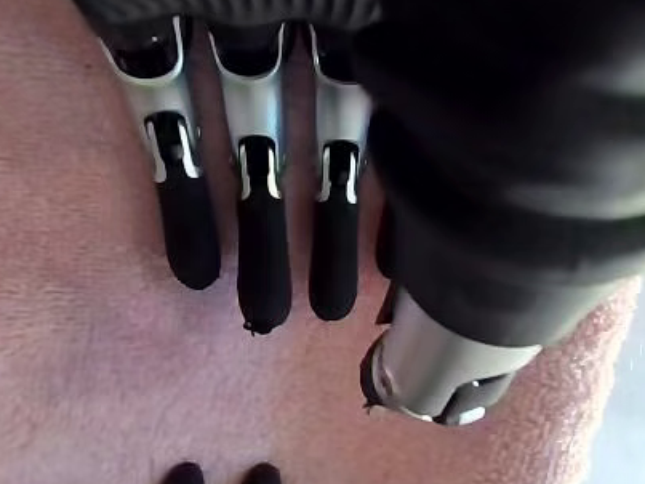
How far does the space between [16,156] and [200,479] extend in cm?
11.3

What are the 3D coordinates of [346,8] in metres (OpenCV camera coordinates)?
(0.004, -0.037, 0.077)

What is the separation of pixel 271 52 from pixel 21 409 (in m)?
0.12

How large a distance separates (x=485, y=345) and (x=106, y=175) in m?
0.10

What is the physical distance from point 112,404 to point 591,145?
0.15 metres

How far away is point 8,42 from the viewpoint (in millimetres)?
99

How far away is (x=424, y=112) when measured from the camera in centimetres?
6.1

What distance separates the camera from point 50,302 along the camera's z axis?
13.4 centimetres

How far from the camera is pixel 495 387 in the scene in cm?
9.0

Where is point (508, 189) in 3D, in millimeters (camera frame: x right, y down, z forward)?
(21, -6, 56)

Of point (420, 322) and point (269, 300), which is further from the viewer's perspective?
point (269, 300)

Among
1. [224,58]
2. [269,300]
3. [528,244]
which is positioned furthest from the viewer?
[269,300]

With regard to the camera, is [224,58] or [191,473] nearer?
[224,58]

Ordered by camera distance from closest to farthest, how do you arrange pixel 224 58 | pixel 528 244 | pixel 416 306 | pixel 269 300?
1. pixel 528 244
2. pixel 416 306
3. pixel 224 58
4. pixel 269 300

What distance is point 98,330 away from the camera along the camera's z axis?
141 millimetres

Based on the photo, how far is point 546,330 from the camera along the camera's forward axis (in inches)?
2.87

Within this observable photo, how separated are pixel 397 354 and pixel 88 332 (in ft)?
0.30

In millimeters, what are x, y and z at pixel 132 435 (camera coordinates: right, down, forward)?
(-60, 60, 153)

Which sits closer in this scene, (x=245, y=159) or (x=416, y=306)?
(x=416, y=306)

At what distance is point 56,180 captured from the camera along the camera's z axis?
12.2 cm

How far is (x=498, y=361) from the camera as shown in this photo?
0.08 m

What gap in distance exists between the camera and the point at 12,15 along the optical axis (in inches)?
3.74

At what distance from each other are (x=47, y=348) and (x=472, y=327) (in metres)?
0.12
